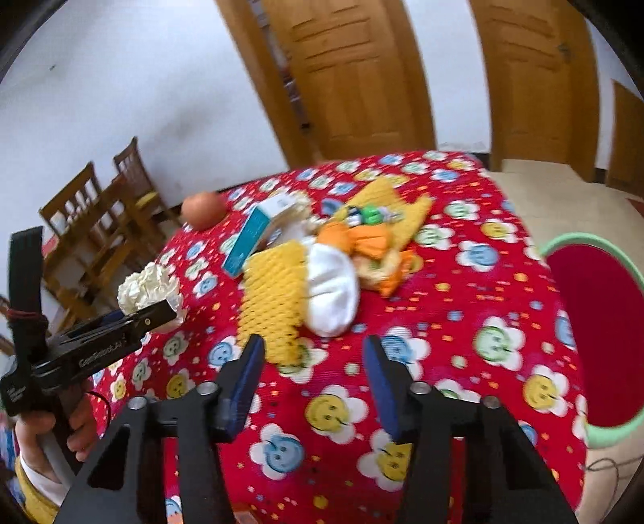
the surface at [269, 229] or the surface at [173, 97] in front: The surface at [269, 229].
3D dist the surface at [327, 218] to the surface at [173, 97]: 184 centimetres.
spatial distance the surface at [322, 87] to the surface at [394, 378]: 184 centimetres.
farther target (the surface at [394, 378], the surface at [322, 87]): The surface at [322, 87].
real distance the surface at [391, 84] to the surface at [269, 229]: 154 centimetres.
closer to viewer the surface at [391, 84] vs the surface at [327, 218]: The surface at [327, 218].
depth at the surface at [457, 137]: 110 centimetres.
